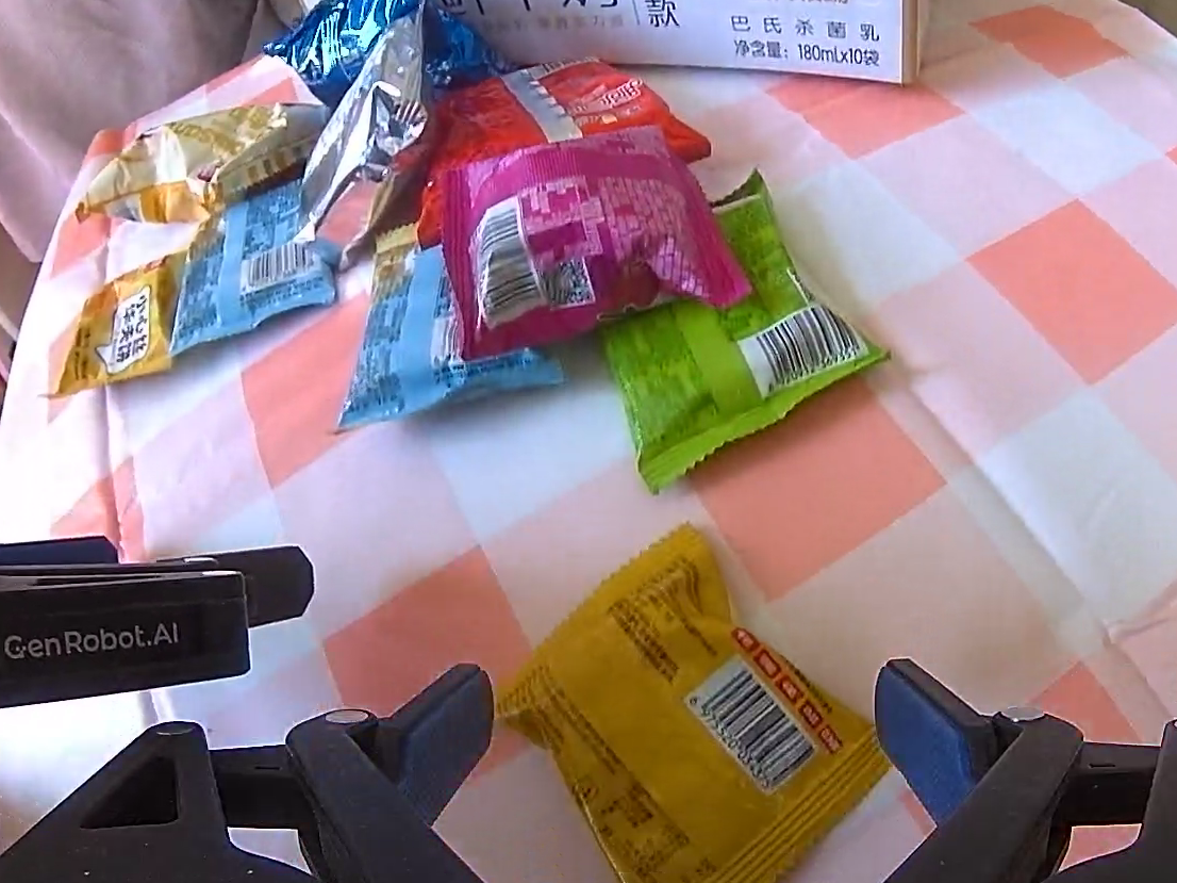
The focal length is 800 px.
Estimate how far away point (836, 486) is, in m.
0.198
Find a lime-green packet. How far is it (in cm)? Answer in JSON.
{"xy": [739, 357], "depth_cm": 20.3}
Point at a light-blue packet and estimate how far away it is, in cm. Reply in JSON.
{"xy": [430, 357], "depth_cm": 21.1}
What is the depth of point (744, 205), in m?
0.224
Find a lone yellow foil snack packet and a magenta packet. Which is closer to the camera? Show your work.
Lone yellow foil snack packet: at (696, 730), depth ~ 16.9 cm
Magenta packet: at (579, 240), depth ~ 19.1 cm
Comparison: 16.9 < 19.1
Closer: lone yellow foil snack packet
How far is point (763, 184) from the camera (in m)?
0.229
